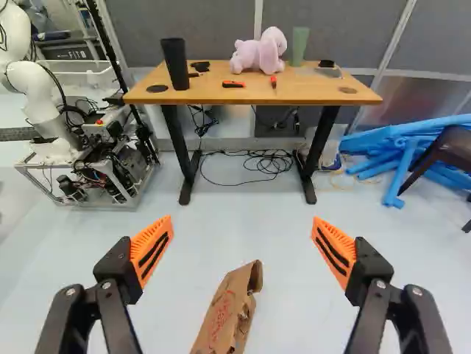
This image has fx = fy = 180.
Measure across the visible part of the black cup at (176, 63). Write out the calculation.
True span ≈ 7.0 cm
Endpoints: (167, 65), (186, 62)
Apparent span = √((186 - 167)² + (65 - 62)²) = 19 px
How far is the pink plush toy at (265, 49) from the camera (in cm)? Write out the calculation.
True span ≈ 24.3 cm
Endpoints: (236, 49), (285, 50)
Apparent span = √((285 - 236)² + (50 - 49)²) = 49 px
Depth = focal length · true span / apparent span = 180 · 24.3 / 49 = 89.3 cm
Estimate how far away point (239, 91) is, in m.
0.725
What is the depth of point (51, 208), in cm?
113.6
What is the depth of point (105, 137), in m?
0.844
